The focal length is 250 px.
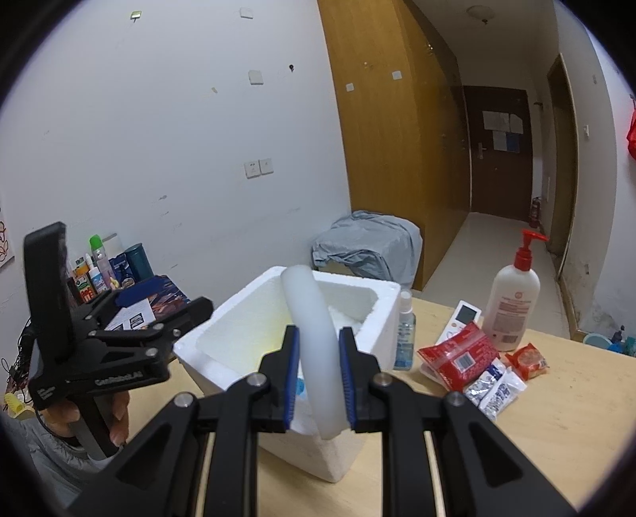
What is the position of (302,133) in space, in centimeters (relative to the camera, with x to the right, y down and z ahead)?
(-10.2, -83.6, 131.7)

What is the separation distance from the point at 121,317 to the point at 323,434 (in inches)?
30.34

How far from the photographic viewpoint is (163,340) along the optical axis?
123mm

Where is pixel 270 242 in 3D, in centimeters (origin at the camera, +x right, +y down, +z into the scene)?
(-27.2, -15.8, 134.5)

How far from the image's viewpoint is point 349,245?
55.58 inches

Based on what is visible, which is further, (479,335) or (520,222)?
(520,222)

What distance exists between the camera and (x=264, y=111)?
1094 mm

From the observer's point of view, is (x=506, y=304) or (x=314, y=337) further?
(x=506, y=304)

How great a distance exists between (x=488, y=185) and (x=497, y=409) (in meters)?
3.921

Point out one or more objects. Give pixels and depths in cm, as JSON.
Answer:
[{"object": "remote", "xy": [463, 315], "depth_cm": 37.5}, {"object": "small spray bottle", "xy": [405, 334], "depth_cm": 30.3}, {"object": "pump bottle", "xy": [514, 306], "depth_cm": 26.3}, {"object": "curved white foam tube", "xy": [313, 330], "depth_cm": 12.0}, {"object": "red snack pack", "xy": [456, 356], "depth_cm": 26.7}]

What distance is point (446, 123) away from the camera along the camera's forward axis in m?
1.719

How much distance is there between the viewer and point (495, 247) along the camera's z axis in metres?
2.174

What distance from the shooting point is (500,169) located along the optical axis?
267.1cm

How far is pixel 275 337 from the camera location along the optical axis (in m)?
0.313

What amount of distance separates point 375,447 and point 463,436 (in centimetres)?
25.1

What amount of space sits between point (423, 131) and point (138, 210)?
1631mm

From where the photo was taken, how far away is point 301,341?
0.120 metres

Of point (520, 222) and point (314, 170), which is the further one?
point (520, 222)
